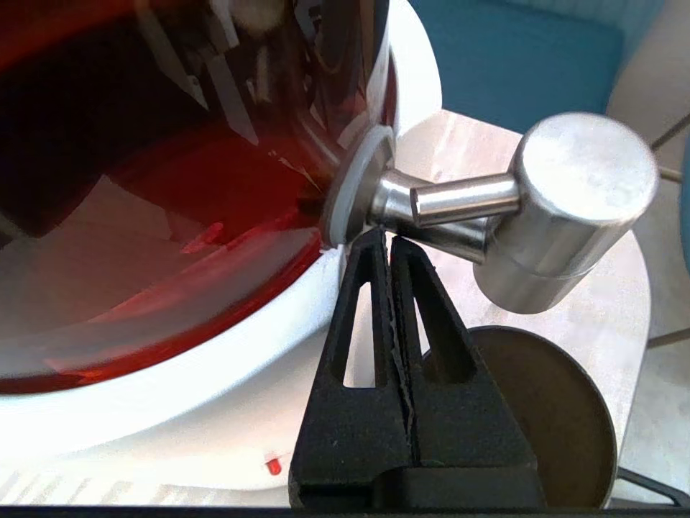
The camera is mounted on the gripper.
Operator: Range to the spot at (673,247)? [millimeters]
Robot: about 1125 millimeters
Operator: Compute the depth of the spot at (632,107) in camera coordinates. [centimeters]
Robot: about 105.4 centimeters
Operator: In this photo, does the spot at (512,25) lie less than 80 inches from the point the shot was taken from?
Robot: yes
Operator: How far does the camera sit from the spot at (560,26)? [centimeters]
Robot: about 89.5 centimeters
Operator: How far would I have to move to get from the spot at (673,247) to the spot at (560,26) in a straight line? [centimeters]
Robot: about 60.4 centimeters
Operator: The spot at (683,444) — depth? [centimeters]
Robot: about 95.0 centimeters
